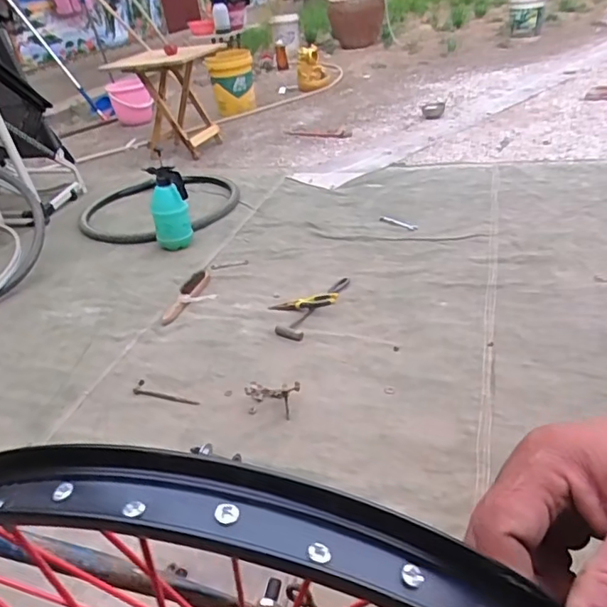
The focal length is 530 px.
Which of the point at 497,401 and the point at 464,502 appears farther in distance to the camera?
the point at 497,401

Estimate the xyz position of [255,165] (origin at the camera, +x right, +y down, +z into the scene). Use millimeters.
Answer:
(-233, -671, 2582)

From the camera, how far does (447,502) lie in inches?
35.25

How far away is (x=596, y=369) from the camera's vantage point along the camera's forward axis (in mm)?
1070

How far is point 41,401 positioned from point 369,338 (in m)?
0.768

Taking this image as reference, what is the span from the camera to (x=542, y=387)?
3.481 feet

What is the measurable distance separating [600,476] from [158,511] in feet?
0.574

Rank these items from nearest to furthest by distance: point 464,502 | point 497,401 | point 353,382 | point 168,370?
point 464,502, point 497,401, point 353,382, point 168,370

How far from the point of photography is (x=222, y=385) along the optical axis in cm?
120.1

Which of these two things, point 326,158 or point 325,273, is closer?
point 325,273

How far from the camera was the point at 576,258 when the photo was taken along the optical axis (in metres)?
1.432

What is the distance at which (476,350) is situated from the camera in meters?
1.189

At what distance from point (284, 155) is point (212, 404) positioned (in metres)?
1.801

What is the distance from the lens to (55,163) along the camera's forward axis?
89.27 inches

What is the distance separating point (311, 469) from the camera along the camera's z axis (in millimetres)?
985

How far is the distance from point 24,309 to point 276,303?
2.441 feet

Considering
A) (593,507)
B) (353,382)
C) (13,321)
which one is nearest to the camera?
(593,507)

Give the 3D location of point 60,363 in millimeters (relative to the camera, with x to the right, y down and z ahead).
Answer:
(-616, 152, 1350)

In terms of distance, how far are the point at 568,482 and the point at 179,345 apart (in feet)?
3.979

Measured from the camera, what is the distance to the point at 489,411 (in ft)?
3.368

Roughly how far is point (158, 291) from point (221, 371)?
47.9cm

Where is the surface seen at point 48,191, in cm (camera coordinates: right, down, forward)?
(-112.6, -49.5, 235.0)
